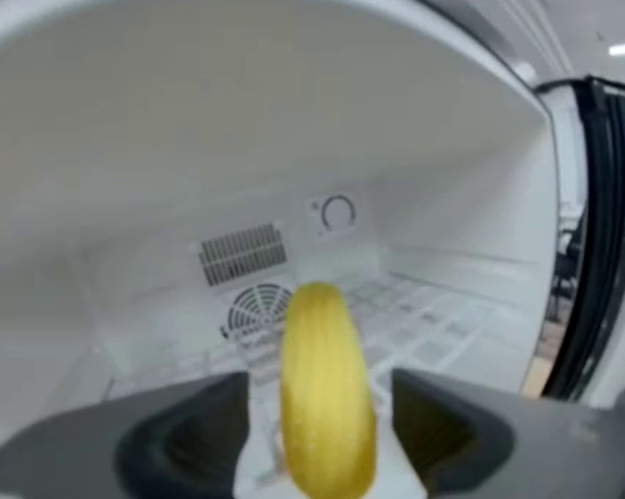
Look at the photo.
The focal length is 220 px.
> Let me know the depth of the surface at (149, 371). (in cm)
It's about 18.2 centimetres away.
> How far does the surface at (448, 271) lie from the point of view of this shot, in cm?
Maybe 21.1 centimetres.
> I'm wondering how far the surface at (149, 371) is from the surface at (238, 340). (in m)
Approximately 0.101 metres.
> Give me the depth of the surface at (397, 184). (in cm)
It's roughly 23.6 centimetres from the lens.
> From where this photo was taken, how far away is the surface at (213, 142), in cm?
About 7.5 centimetres from the camera.
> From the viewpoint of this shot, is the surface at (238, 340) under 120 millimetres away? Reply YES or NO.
NO
